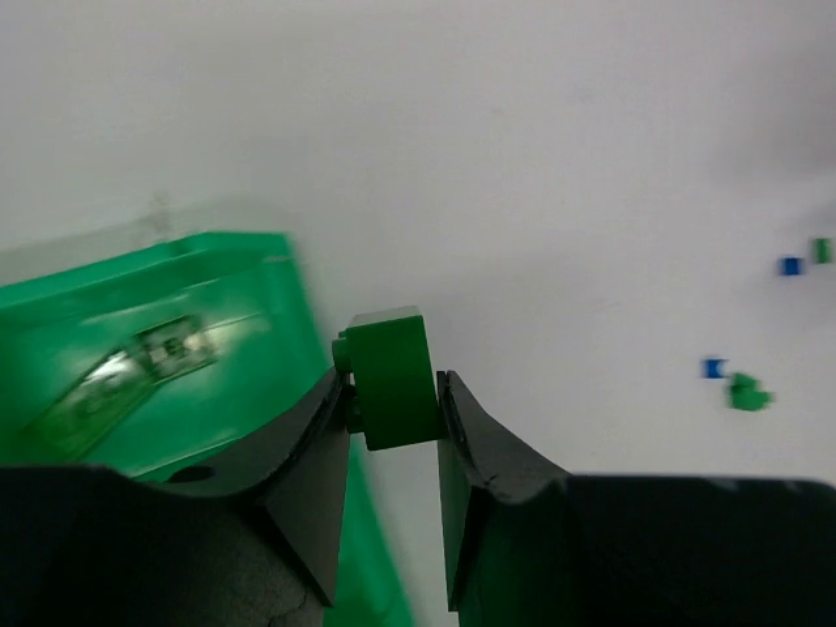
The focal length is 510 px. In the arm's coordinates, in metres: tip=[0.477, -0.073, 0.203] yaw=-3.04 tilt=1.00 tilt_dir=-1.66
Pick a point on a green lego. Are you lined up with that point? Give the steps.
Green lego: pixel (382, 346)
Going straight down, the gripper lands at: (395, 377)
Offset right in the picture ~ -0.009 m
Offset up in the picture ~ 0.008 m
Picture right, in the arm's axes = (cos(yaw), sin(yaw)) = (cos(-3.04), sin(-3.04)) = (-0.995, -0.101)
Picture up, in the arm's axes = (-sin(yaw), cos(yaw)) = (0.101, -0.995)
Move = offset right * picture right + offset up * picture up = -0.009 * (-0.995, -0.101) + 0.008 * (0.101, -0.995) = (0.010, -0.007) m
New position = tip + move = (0.477, -0.073) + (0.010, -0.007) = (0.487, -0.080) m
Length of the move = sqrt(0.010**2 + (-0.007)**2) = 0.012 m
Lined up (within 0.02 m)? 0.012 < 0.02, so yes
